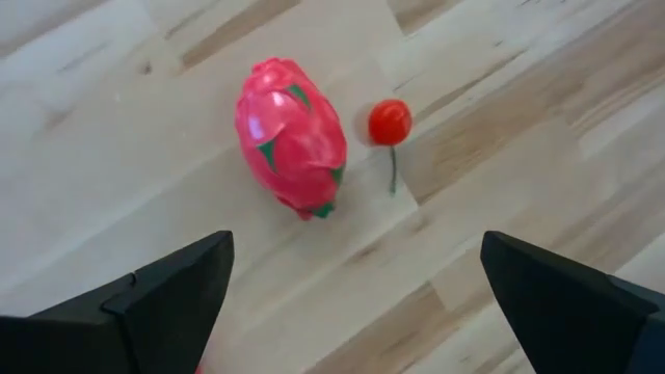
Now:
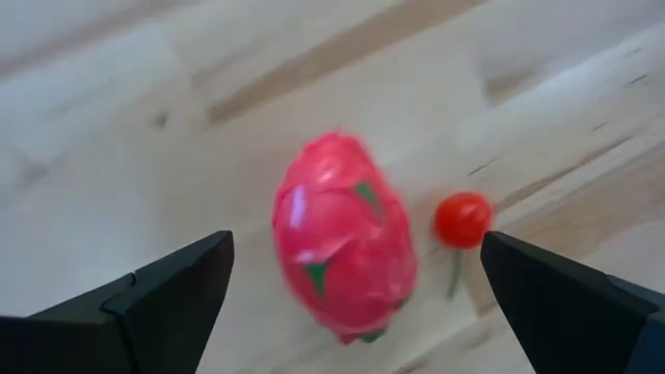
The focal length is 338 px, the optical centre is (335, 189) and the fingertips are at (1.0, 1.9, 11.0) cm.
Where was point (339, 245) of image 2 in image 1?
[281, 127]
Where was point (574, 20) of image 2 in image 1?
out of view
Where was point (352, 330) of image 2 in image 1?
[305, 203]
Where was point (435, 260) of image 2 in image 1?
[375, 163]
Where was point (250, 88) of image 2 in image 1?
[211, 37]
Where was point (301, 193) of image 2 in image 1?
[251, 97]
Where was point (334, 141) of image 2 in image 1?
[274, 62]
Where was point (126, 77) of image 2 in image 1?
[115, 38]
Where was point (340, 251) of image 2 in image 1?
[282, 132]
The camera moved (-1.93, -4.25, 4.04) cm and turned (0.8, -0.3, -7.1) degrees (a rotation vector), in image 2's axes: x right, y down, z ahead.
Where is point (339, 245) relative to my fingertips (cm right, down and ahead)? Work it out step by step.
Match in image 1: (281, 127)
Lens distortion: small
Corrected for the turn = (281, 127) rotated by (-0.8, 0.3, 7.1) degrees = (291, 126)
Parallax in y = 126 - 245 = -119 px
Pixels from centre = 126 - 189 = -63 px
Depth = (focal length × move down - pixels from centre × move ahead) / parallax = (338 × (-4.25) - (-63) × 4.04) / (-119) = (-1436.5 - (-254.52)) / (-119) = -1181.98 / (-119) = 9.9 cm
Right of the camera = (x - centre x) × depth / focal length = (339 - 335) × 9.9 / 338 = 0.1 cm
Down from the camera = (y - centre y) × depth / focal length = (245 - 189) × 9.9 / 338 = 1.6 cm
Offset = (right, down, depth) - fingertips = (0.1, 1.6, 9.9) - (1.0, 1.9, 11.0) = (-0.9, -0.3, -1.1) cm
Is that point where the fingertips would close? yes
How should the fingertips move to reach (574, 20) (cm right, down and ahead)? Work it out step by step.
Match in image 1: out of view, so can't triangulate
Depth ≈ 15.7 cm
Right of the camera ≈ 11.3 cm
Down from the camera ≈ -8.0 cm
Offset = (right, down, depth) - fingertips = (11.3, -8.0, 15.7) - (1.0, 1.9, 11.0) = (10.3, -9.9, 4.7) cm
Is that point where the fingertips would close? no
